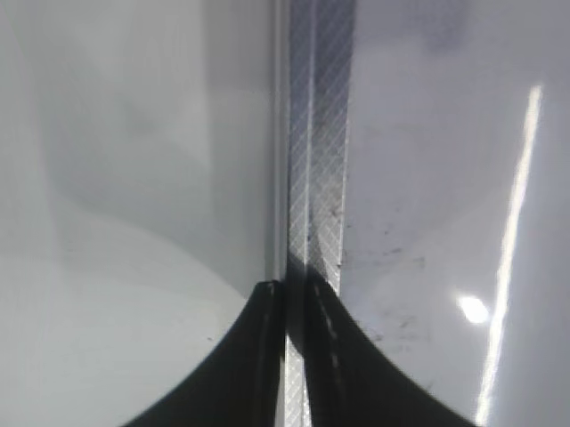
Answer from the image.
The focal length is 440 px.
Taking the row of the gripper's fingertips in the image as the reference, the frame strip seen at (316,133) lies above it.
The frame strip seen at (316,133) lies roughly 5.0 centimetres from the fingertips.
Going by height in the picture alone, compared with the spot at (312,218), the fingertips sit lower.
